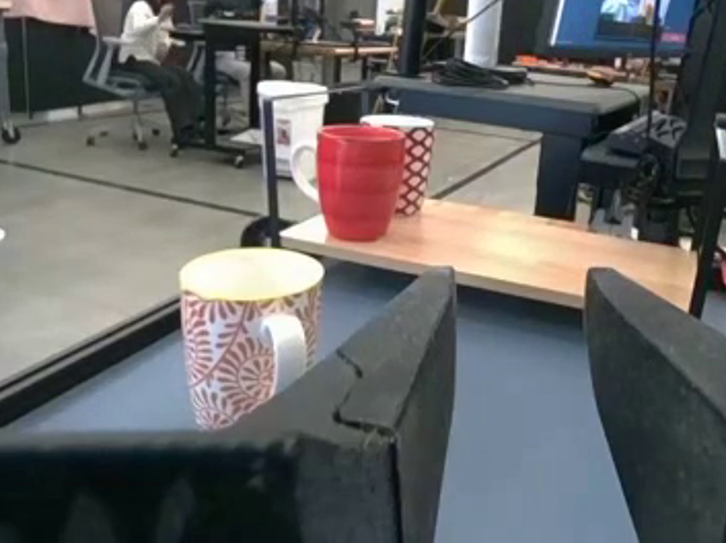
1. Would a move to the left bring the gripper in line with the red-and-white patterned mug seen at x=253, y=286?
Yep.
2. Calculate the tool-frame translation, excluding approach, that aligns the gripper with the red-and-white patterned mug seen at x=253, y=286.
You'd move 13.2 cm to the left and 13.4 cm down.
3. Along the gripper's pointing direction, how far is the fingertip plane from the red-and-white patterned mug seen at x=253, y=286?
About 24.4 cm, forward only.
